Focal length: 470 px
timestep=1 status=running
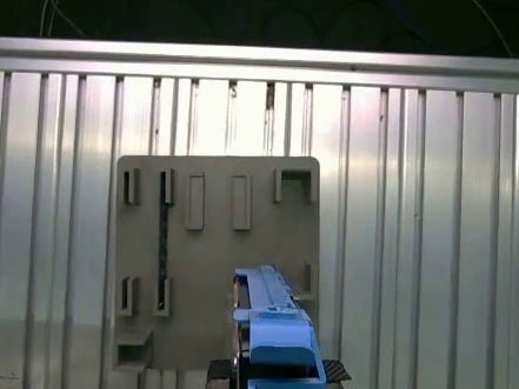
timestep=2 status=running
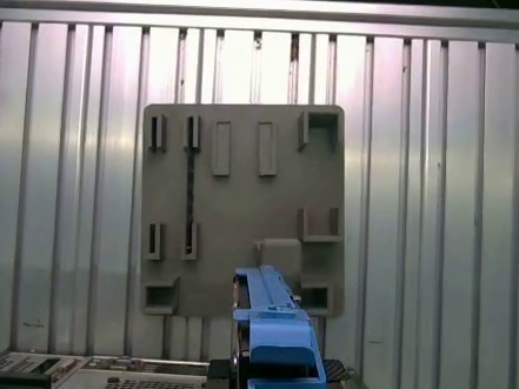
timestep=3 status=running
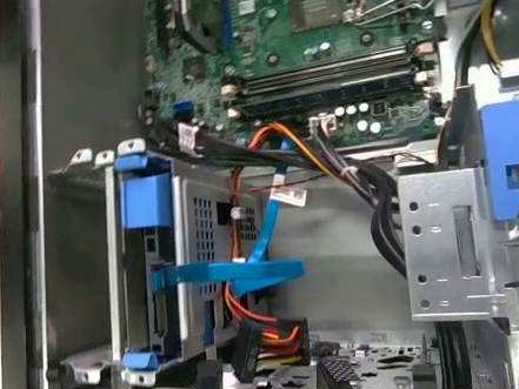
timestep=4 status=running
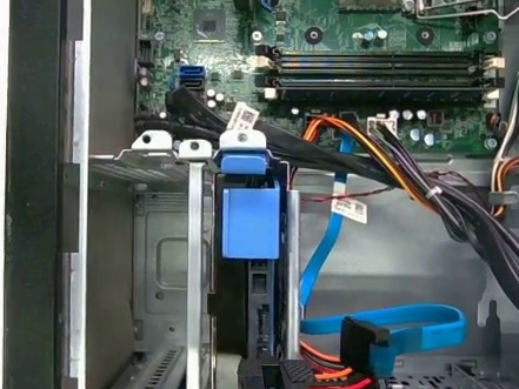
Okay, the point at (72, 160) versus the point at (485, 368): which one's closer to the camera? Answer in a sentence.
Pretty sure it's the point at (72, 160).
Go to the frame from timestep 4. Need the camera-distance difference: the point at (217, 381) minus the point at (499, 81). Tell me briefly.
-12.6 cm.
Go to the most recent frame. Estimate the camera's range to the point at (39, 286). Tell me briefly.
Roughly 15.7 cm.
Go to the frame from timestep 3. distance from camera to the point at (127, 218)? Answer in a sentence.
The point at (127, 218) sits about 25.2 cm away.
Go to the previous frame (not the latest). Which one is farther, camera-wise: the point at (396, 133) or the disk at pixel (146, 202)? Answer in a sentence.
The point at (396, 133), it's more distant.
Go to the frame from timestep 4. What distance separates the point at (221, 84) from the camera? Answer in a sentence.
It's 31.9 cm away.
